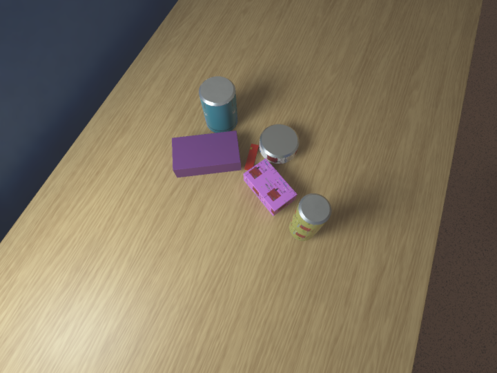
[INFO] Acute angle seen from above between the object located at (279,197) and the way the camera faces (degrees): 36°
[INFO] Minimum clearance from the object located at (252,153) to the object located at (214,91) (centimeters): 5.7 centimetres
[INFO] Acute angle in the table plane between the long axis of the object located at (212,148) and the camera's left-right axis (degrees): 7°
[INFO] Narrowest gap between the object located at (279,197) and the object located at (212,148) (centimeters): 2.2 centimetres
